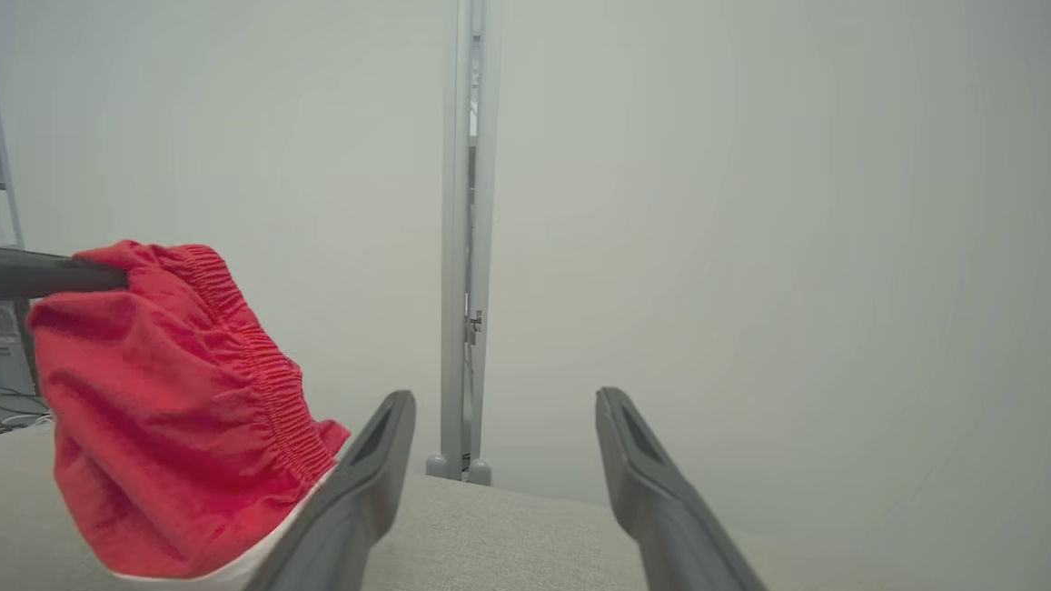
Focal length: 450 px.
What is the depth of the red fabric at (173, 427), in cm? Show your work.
Actual size ≈ 12.3 cm
Edges: (75, 293), (256, 540)
Apparent size = √((256 - 75)² + (540 - 293)²) = 306 px
Depth = focal length · actual size / apparent size = 450 · 12.3 / 306 = 18.1 cm
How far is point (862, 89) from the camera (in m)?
0.514
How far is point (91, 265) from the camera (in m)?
0.195
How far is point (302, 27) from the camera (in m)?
0.674
